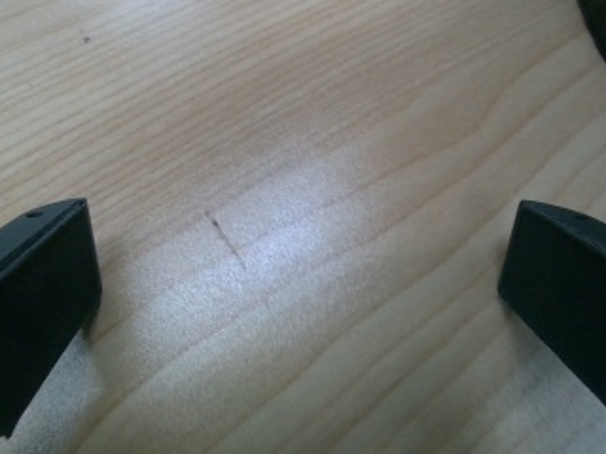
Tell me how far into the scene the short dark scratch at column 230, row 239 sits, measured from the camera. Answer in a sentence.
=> Its depth is about 0.099 m.
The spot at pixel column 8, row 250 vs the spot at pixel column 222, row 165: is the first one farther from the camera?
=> nope
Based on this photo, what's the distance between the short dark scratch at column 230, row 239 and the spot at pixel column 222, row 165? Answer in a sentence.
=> That's roughly 0.020 m.
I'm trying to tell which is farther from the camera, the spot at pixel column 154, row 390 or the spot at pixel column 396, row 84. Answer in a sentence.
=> I think the spot at pixel column 396, row 84.
